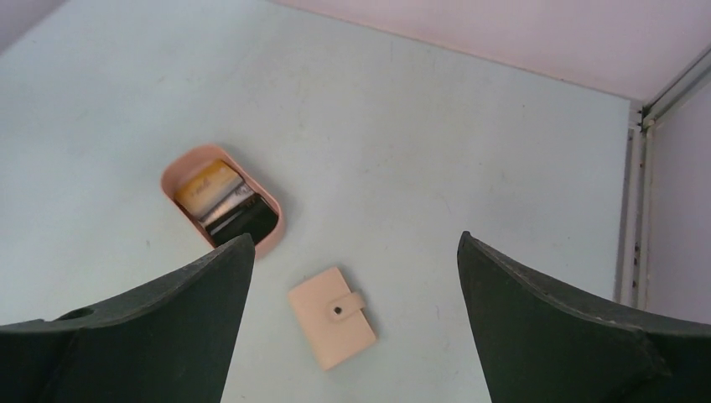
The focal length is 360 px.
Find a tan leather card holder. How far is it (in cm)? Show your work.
Position in the image: (324, 302)
Edges: (314, 277), (352, 354)
Size in the image = √((352 - 314)² + (354 - 277)²) = 86 px
Physical size ≈ 10.2 cm
Distance = focal length × physical size / size in the image = 360 × 10.2 / 86 = 42.7 cm
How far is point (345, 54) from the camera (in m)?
0.664
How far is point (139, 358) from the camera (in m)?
0.071
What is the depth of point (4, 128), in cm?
59.6
